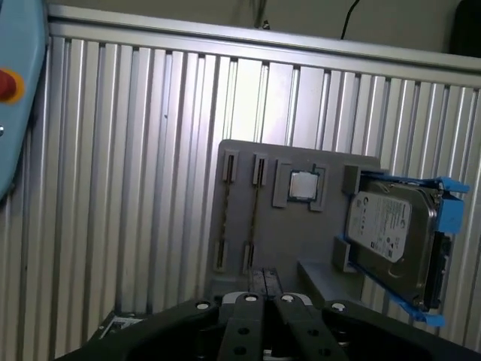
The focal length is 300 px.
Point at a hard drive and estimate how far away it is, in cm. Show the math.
Position in the image: (398, 248)
Edges: (387, 289), (408, 183)
Size in the image = √((408 - 387)² + (289 - 183)²) = 108 px
True size ≈ 10.3 cm
Distance = focal length × true size / size in the image = 300 × 10.3 / 108 = 28.6 cm
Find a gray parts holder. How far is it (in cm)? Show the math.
Position in the image: (281, 203)
Edges: (211, 217), (344, 231)
Size in the image = √((344 - 211)² + (231 - 217)²) = 134 px
True size ≈ 17.0 cm
Distance = focal length × true size / size in the image = 300 × 17.0 / 134 = 38.1 cm
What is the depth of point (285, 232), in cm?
37.6
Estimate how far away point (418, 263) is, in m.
0.242
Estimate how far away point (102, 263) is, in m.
0.376
